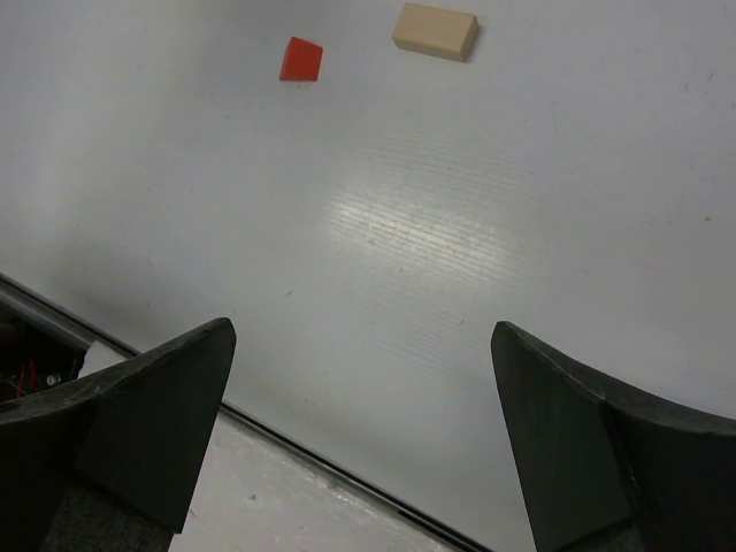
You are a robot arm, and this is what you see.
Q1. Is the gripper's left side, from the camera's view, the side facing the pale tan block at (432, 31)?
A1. No.

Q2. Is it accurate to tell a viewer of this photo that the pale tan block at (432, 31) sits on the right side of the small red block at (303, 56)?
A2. Yes.

